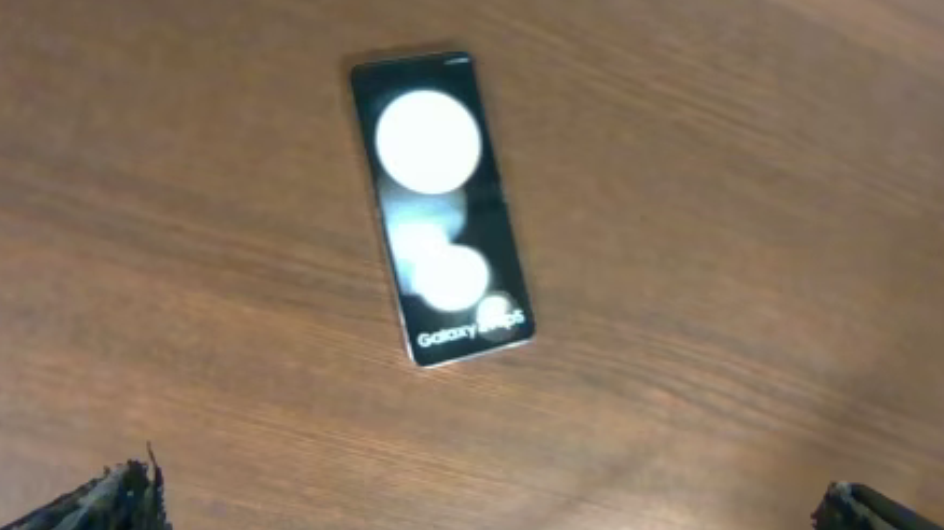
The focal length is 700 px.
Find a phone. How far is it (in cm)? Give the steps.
Location: (419, 104)
Endpoints: (411, 57), (475, 354)
Size in the image = √((475 - 411)² + (354 - 57)²) = 304 px
Actual size ≈ 16.7 cm
Distance = focal length · actual size / size in the image = 700 · 16.7 / 304 = 38.5 cm
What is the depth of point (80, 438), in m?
0.330
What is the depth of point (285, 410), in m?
0.357
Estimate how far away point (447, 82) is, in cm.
39.1
